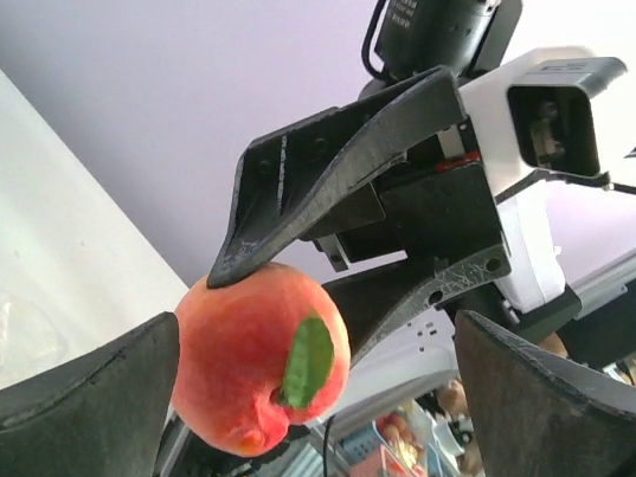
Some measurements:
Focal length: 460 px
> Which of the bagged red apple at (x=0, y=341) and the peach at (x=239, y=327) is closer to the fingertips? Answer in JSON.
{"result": "peach"}
